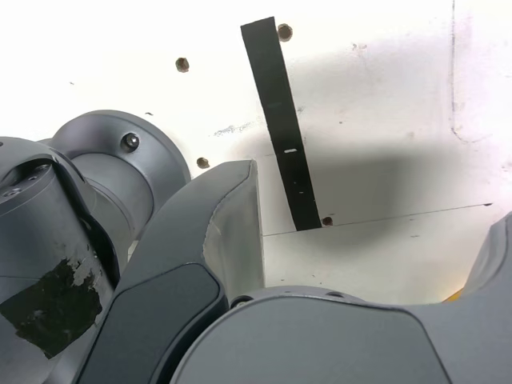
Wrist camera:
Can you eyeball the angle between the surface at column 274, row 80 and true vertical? 90 degrees.
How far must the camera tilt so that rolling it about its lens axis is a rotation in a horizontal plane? 32 degrees.
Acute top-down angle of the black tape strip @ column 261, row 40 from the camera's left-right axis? 74 degrees.
